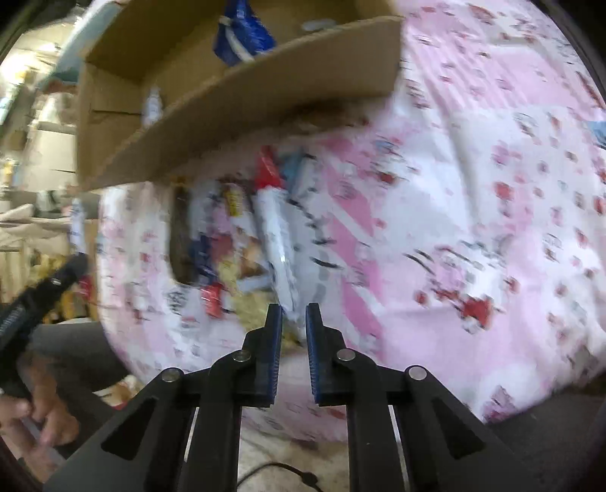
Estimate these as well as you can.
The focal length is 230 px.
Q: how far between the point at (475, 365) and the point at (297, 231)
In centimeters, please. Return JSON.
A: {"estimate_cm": 14.9}
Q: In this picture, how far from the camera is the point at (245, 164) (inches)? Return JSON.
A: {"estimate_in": 7.0}
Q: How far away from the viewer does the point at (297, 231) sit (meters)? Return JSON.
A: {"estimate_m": 0.157}
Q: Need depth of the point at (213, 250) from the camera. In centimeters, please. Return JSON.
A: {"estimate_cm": 18.3}
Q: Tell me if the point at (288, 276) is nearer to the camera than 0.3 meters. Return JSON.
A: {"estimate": true}
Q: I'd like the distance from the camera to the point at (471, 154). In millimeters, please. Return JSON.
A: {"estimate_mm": 104}
